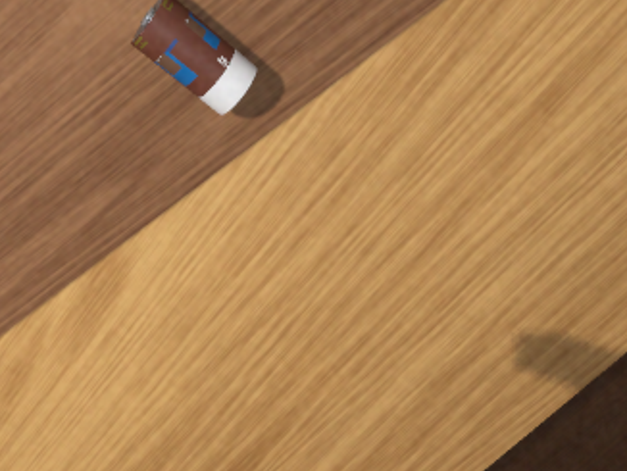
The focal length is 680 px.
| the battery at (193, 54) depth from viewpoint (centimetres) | 29 |
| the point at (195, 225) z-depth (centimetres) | 35 |
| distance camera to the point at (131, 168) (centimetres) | 33 |
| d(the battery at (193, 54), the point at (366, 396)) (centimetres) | 24 |
